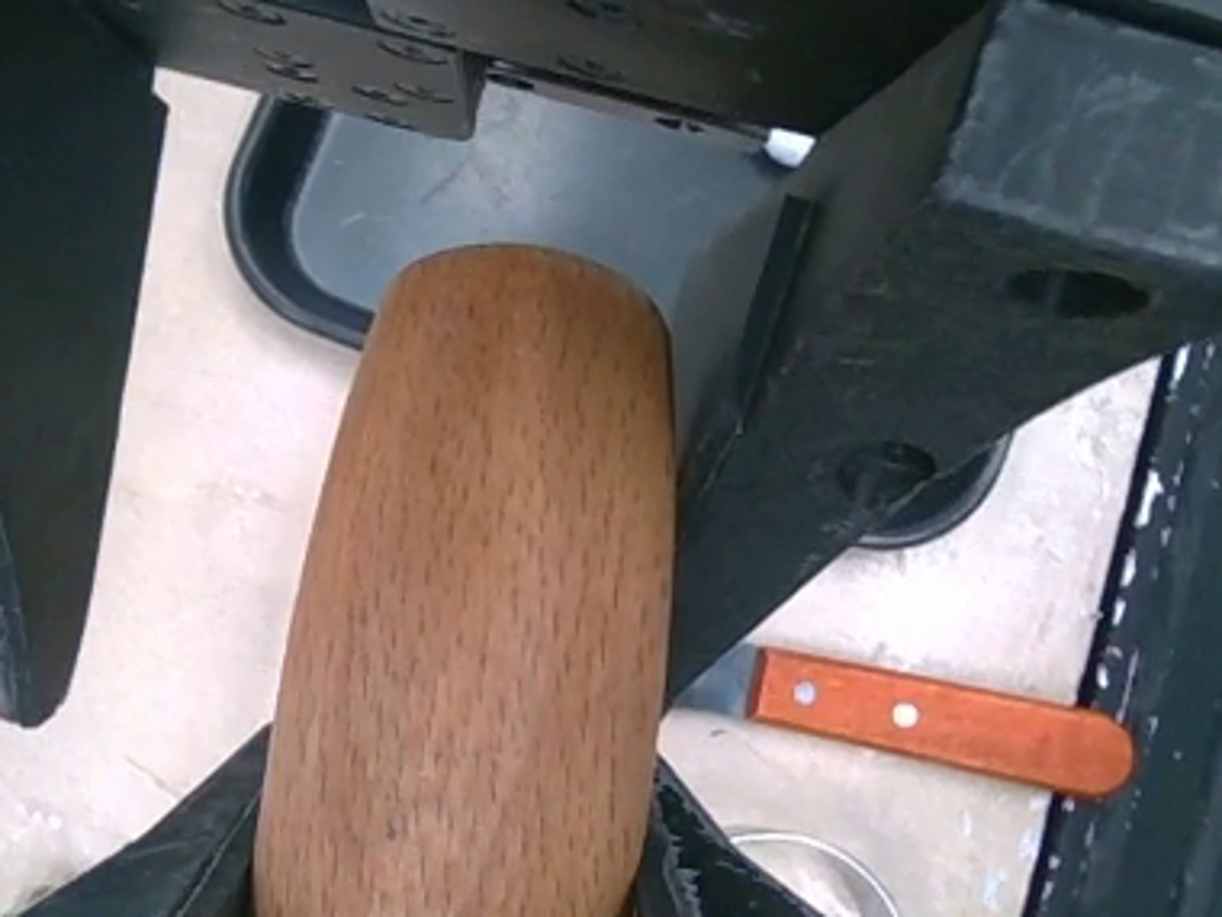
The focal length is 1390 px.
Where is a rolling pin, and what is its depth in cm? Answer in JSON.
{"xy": [471, 683], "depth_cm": 9.8}
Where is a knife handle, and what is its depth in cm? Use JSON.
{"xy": [1040, 744], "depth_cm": 40.7}
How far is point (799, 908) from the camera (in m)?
0.10
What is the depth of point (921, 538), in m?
0.40
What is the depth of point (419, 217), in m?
0.42
